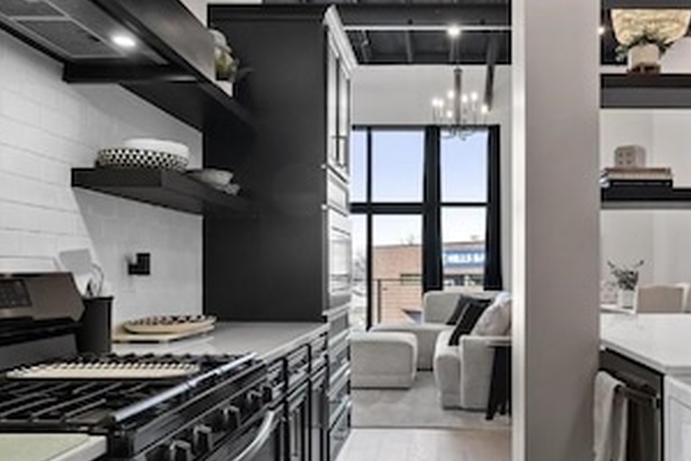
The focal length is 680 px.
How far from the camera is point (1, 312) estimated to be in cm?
191

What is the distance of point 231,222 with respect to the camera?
381cm

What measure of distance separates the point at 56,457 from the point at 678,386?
158 centimetres

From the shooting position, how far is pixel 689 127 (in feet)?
27.4

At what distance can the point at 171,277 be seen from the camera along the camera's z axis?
3.41 meters

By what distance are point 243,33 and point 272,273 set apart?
130cm

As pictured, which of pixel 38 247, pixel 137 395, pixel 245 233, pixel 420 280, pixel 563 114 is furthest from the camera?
pixel 420 280

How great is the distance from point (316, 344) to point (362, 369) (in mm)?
3275

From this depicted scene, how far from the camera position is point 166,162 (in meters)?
2.67

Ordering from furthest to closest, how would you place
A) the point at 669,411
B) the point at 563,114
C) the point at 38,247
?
the point at 563,114 > the point at 38,247 > the point at 669,411

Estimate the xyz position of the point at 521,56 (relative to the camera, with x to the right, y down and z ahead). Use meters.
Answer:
(0.73, -0.71, 2.76)

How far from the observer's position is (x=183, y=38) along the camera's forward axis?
2241 mm

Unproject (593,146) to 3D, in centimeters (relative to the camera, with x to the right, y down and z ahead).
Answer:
(100, -34, 265)

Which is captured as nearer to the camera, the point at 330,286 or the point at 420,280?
the point at 330,286

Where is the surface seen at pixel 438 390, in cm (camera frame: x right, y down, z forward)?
(87, 147, 612)

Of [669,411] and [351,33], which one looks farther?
[351,33]

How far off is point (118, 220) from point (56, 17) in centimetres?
101

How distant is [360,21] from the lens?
702cm

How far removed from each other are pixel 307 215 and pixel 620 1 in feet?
6.17

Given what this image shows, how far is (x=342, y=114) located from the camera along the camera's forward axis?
429cm

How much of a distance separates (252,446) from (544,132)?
168 cm

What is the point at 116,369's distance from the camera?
70.7 inches

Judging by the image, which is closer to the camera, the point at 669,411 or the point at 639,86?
the point at 669,411
